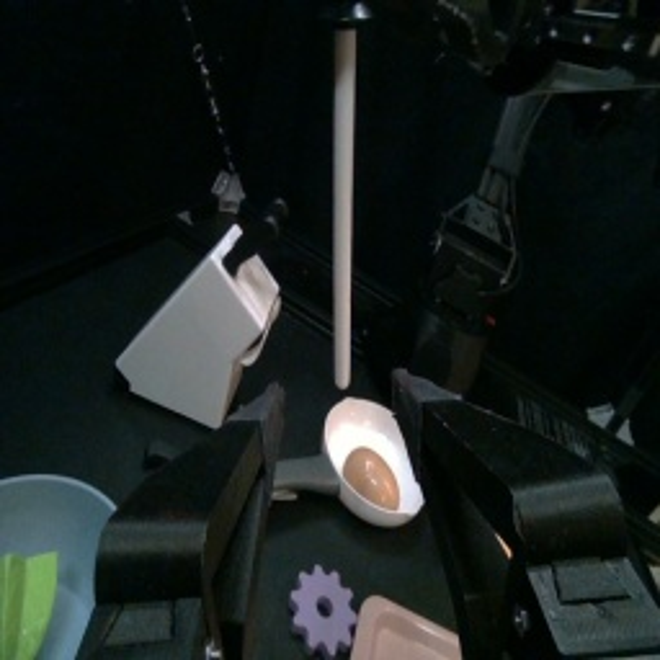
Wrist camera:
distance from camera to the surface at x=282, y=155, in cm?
~79.9 centimeters
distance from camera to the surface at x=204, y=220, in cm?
~72.6 centimeters
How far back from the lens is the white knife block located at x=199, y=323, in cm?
~38.2 centimeters
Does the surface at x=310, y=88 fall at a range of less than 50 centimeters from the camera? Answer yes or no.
No
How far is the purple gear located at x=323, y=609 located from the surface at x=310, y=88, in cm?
~66.1 centimeters
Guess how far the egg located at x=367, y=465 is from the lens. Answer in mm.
~411 millimeters
